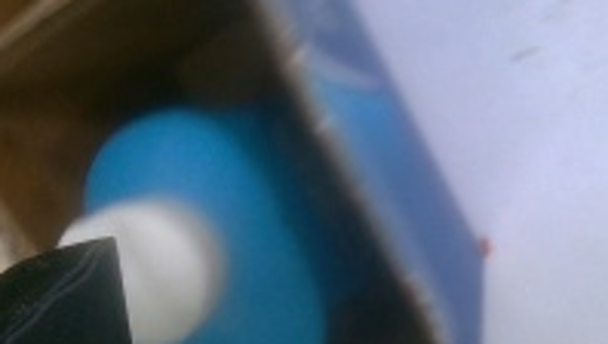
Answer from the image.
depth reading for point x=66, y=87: 24.4 cm.
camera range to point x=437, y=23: 31.0 cm.
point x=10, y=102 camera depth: 21.8 cm.
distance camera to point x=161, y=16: 24.2 cm.
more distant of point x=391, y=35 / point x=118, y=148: Point x=391, y=35.
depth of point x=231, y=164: 17.1 cm.
